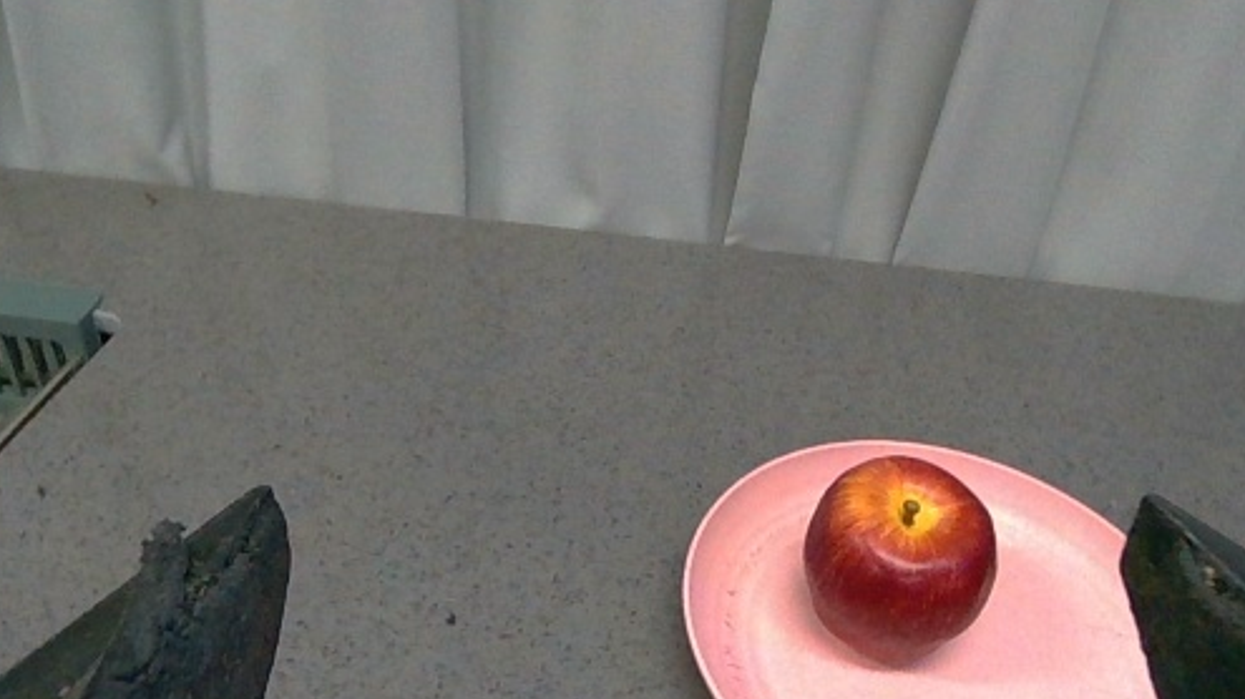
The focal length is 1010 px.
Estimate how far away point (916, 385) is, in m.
0.621
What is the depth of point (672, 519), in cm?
50.8
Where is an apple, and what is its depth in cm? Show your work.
Location: (899, 551)
Endpoints: (817, 504), (980, 613)
Apparent span = sqrt((980 - 817)^2 + (613 - 504)^2) = 196 px
Actual span ≈ 7.7 cm
Depth = focal length * actual span / apparent span = 1010 * 7.7 / 196 = 39.7 cm
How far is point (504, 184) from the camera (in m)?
0.766
